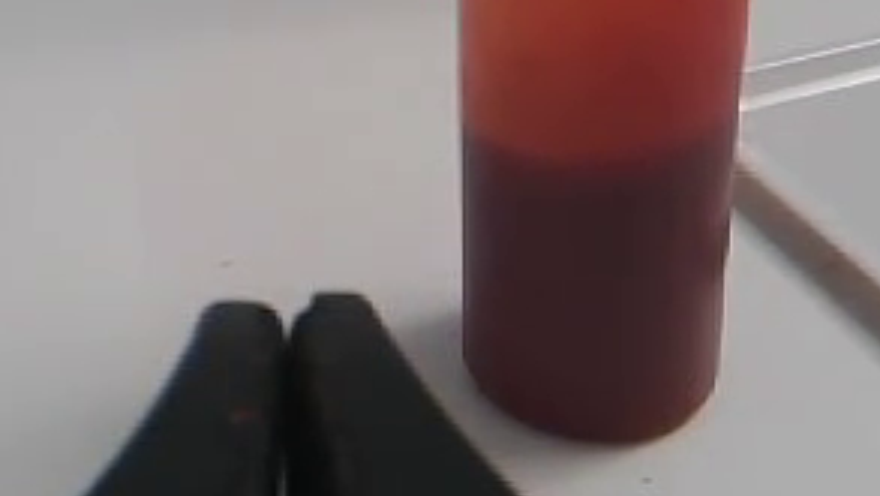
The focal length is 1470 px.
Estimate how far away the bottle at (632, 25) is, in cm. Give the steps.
Physical span ≈ 6.4 cm
Opposite edges: (461, 10), (745, 35)
Span in pixels = √((745 - 461)² + (35 - 10)²) = 285 px
Depth = focal length × physical span / span in pixels = 1470 × 6.4 / 285 = 33.0 cm
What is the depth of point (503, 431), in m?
0.386
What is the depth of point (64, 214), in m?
0.497
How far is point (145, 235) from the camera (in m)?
0.481
